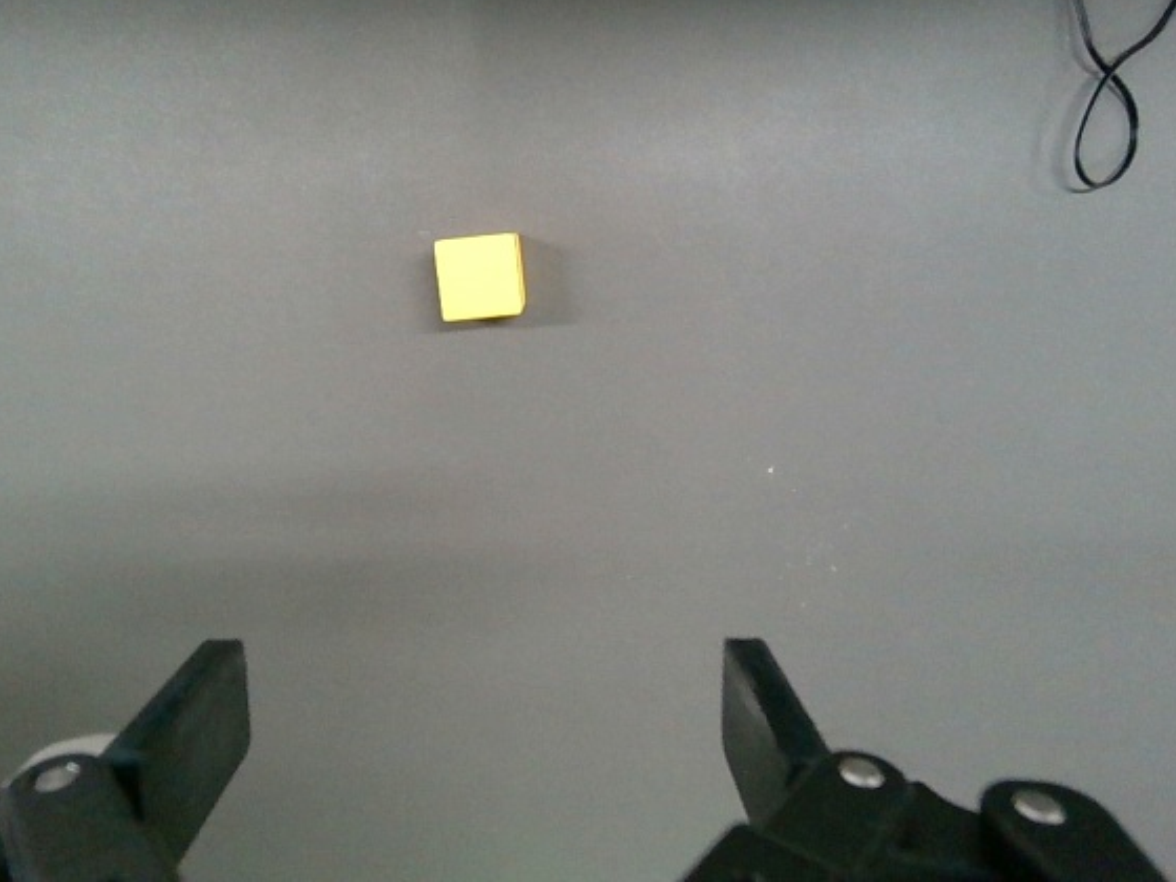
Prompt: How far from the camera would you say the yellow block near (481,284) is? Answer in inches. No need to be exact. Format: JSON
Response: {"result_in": 20}

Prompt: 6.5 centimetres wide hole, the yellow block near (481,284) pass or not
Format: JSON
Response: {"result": true}

